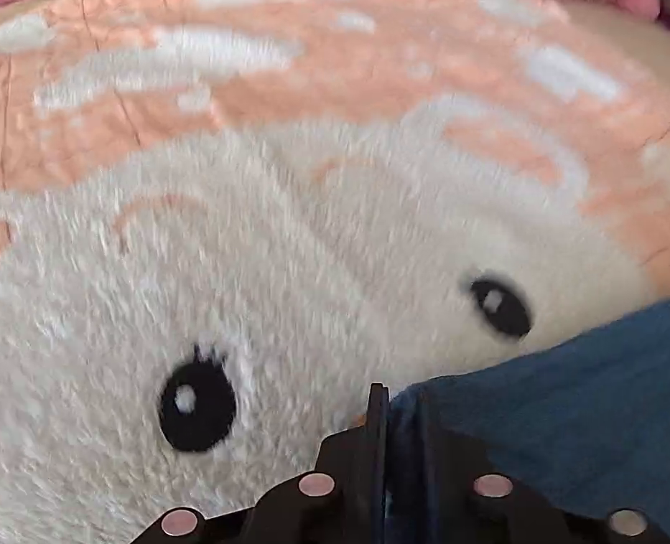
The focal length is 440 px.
Is the point at (x=555, y=337) farther from the camera than the point at (x=31, y=357)?
1) Yes
2) No
1)
Is the point at (x=92, y=364) farther from the camera than the point at (x=238, y=138)?
1) Yes
2) No
2)
Is the point at (x=162, y=1) farther from the camera than the point at (x=148, y=85)?
1) No
2) Yes
2)
how far apart the point at (x=148, y=85) and the point at (x=162, y=1)
1) 26.3 inches
2) 12.8 inches
3) 6.2 inches
3)
